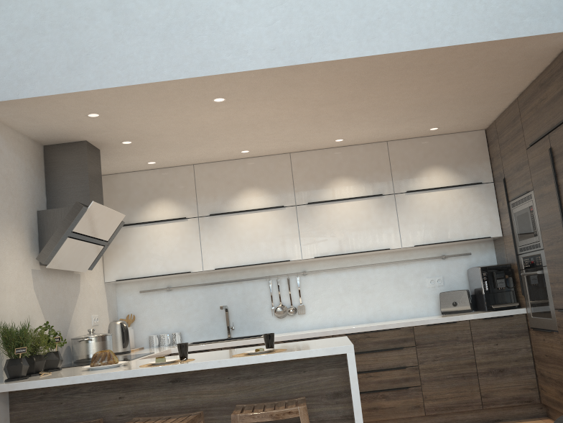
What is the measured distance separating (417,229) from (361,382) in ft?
4.49

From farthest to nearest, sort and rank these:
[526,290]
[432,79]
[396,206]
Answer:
[396,206] > [526,290] > [432,79]

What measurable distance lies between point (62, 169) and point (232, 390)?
207cm

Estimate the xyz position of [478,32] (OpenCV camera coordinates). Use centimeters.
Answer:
(110, -100, 351)

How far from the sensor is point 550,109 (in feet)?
13.3

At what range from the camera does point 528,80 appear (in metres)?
4.28

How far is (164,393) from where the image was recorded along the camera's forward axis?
3.56 metres

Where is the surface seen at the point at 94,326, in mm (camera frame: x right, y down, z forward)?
(-1511, 925, 5190)

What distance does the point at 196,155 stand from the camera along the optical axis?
5327mm

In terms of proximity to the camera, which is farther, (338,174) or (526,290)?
(338,174)

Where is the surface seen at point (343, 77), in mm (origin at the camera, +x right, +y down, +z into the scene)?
(376, -810, 3831)

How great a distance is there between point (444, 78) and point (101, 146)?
8.25 feet

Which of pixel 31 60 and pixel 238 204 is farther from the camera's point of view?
pixel 238 204

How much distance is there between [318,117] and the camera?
4.63 m

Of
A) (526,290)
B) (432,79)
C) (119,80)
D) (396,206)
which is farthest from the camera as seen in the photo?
(396,206)

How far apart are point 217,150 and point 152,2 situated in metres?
1.77

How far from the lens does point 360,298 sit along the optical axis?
571cm

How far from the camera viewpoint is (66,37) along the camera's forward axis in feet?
12.0

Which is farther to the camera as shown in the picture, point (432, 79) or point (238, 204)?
point (238, 204)

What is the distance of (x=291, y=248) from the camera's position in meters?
5.49

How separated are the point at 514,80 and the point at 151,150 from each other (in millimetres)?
2739

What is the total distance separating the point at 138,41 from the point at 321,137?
77.7 inches

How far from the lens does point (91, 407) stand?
11.7ft
